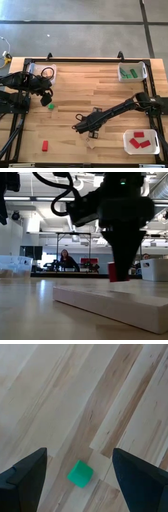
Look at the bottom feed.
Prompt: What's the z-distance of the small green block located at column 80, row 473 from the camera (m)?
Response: About 0.253 m.

